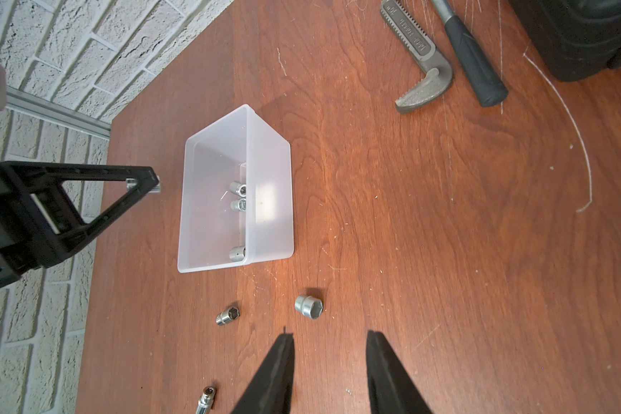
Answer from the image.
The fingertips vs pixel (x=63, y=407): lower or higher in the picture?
Higher.
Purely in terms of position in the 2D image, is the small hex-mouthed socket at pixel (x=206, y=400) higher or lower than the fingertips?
Lower.
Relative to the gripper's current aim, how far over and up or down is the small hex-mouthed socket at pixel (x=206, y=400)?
Left by 15.3 cm, then down by 23.2 cm.
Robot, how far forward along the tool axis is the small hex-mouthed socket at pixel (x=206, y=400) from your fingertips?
Around 10.1 cm.
